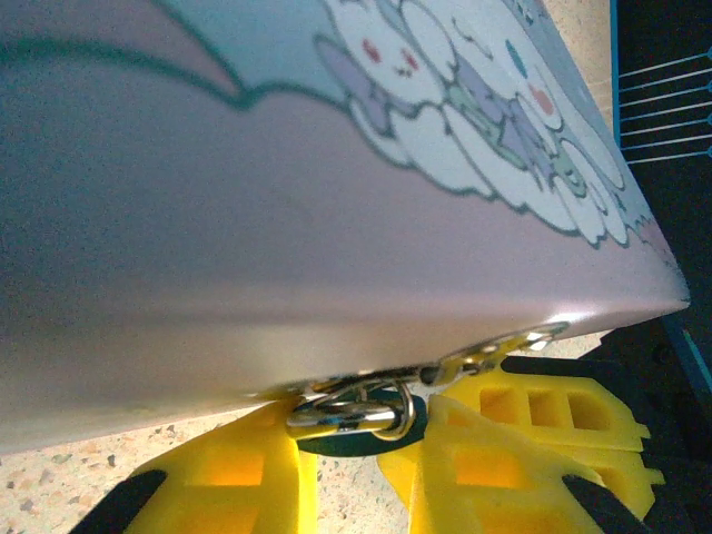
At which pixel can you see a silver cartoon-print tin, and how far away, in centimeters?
(334, 166), 4.3 centimeters

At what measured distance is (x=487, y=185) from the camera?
6.1 centimetres

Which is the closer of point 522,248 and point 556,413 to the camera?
point 522,248

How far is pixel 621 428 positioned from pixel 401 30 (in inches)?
4.38

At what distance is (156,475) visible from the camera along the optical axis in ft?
0.202

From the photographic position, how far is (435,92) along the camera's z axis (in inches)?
2.38

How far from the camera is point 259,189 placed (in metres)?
0.037

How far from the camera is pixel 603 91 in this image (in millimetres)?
474

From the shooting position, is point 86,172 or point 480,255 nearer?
point 86,172

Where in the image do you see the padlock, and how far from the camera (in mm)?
(350,419), 74 mm

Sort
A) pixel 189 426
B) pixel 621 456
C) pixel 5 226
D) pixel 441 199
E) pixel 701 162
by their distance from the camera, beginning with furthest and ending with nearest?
pixel 701 162 → pixel 189 426 → pixel 621 456 → pixel 441 199 → pixel 5 226

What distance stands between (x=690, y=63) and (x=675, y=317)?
1.730ft

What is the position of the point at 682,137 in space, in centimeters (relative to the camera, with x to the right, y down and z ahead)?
(39.2, -15.5, 51.3)

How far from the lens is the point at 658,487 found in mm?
104

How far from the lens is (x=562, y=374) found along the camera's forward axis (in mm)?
123

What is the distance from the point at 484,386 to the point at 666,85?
0.581 m

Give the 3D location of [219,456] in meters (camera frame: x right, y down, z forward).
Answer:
(-0.021, 0.030, 0.067)

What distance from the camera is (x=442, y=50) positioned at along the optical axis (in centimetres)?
6.7

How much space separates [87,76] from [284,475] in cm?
5.6
